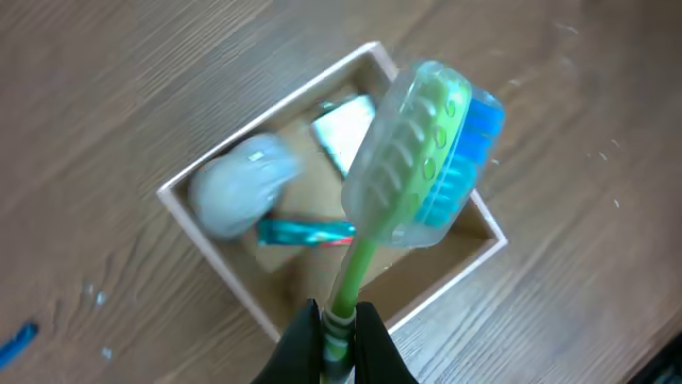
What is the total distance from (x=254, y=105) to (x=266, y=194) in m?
0.144

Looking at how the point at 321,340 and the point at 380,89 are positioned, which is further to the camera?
the point at 380,89

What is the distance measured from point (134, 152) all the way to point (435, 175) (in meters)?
0.339

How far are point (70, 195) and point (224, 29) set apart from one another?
8.45 inches

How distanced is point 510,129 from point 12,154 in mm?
493

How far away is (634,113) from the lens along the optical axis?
1.303ft

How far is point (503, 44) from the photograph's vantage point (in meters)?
0.371

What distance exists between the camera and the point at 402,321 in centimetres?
26.4

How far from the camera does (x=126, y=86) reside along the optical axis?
324 millimetres

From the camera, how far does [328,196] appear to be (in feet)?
1.161

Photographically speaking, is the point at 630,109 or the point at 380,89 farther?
the point at 630,109

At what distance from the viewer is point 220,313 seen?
1.134 ft

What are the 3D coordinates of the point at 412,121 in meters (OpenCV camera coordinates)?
(0.014, -0.014, 0.069)

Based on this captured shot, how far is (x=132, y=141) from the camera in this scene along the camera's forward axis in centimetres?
32.8

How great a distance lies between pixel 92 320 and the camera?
330mm

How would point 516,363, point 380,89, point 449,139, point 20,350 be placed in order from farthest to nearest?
point 516,363, point 20,350, point 380,89, point 449,139

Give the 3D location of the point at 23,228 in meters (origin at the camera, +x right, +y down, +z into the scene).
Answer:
(-0.297, 0.033, 0.318)
